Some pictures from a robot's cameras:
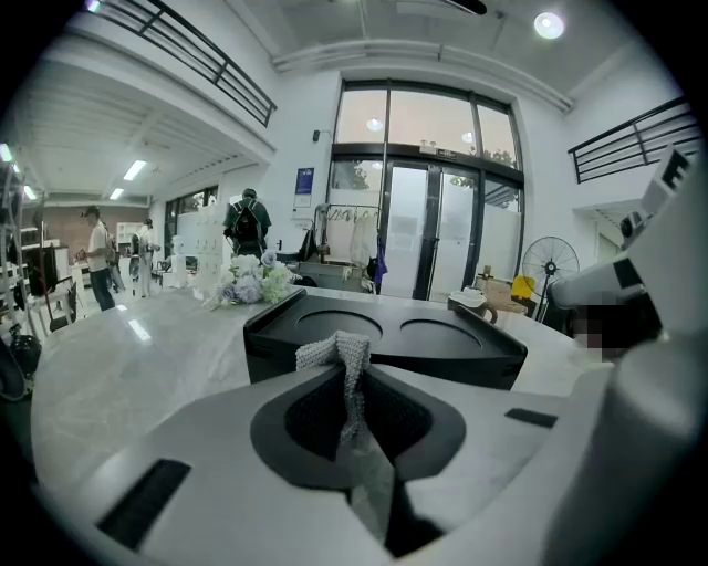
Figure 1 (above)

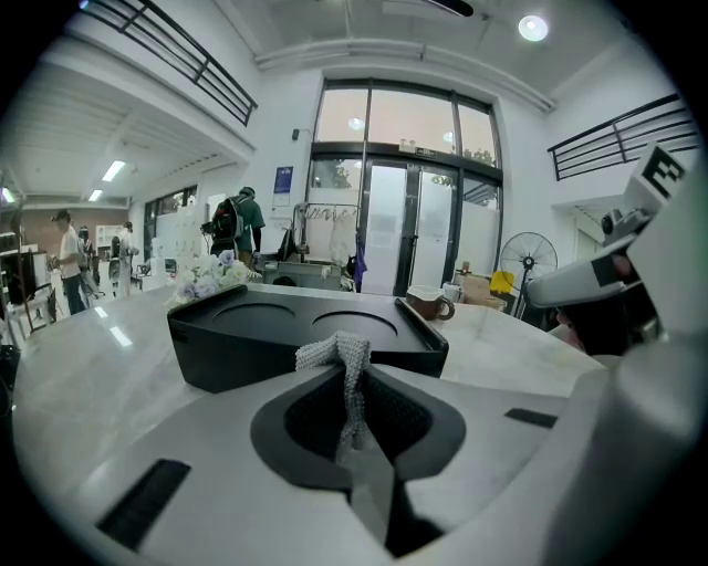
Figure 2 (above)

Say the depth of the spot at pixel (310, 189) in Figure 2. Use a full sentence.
The distance from the camera to the spot at pixel (310, 189) in Figure 2 is 2.56 m.
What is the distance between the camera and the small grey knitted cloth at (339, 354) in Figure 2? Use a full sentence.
The depth at the small grey knitted cloth at (339, 354) in Figure 2 is 0.09 m.
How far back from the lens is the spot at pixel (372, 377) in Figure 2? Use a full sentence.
Measured from the camera, the spot at pixel (372, 377) in Figure 2 is 0.08 m away.
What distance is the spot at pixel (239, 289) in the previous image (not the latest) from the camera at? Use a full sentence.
From the lens, the spot at pixel (239, 289) in the previous image (not the latest) is about 0.34 m away.
